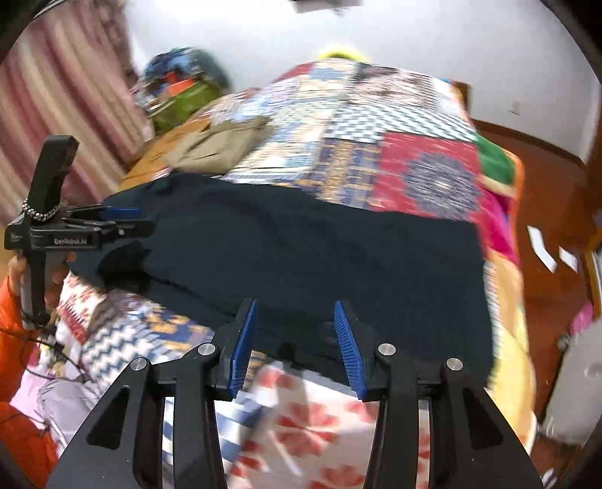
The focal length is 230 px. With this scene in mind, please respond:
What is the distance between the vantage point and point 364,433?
0.116 metres

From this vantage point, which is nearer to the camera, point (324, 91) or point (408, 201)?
point (408, 201)

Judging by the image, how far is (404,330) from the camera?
15.0 cm

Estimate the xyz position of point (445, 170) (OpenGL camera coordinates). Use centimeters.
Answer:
(21.1, 11.1, -26.3)

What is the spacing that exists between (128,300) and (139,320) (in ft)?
0.136

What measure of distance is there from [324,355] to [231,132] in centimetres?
51.2

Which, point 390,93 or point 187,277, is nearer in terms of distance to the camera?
point 187,277

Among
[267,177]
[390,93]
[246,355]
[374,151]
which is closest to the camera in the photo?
[246,355]

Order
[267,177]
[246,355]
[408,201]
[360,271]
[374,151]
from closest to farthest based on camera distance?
[246,355] < [360,271] < [408,201] < [374,151] < [267,177]

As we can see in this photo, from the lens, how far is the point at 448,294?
0.539 feet

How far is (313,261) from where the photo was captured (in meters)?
0.198

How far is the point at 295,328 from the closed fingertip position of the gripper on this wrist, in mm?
41

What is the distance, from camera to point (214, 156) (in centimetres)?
43.1

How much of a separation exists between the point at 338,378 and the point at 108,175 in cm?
192.3

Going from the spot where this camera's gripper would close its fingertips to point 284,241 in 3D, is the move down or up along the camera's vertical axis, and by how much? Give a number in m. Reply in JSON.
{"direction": "up", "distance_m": 0.044}

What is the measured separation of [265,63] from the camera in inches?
49.61

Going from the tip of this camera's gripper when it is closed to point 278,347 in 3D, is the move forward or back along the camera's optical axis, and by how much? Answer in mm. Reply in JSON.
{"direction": "forward", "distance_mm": 29}

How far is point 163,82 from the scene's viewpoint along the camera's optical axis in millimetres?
1254

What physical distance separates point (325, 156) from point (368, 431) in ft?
1.081

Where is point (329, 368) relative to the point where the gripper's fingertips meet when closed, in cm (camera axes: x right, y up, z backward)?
(2.3, -4.7, -1.8)

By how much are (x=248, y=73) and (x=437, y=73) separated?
4.384ft

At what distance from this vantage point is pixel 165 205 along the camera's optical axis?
13.31 inches

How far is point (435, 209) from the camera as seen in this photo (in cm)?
24.5

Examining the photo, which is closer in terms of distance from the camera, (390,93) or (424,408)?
(424,408)

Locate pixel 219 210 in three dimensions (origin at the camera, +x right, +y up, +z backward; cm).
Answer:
(-9.2, 4.9, -27.3)

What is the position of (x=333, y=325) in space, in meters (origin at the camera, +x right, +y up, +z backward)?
(0.028, -0.055, -0.160)

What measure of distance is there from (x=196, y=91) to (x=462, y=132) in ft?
5.888
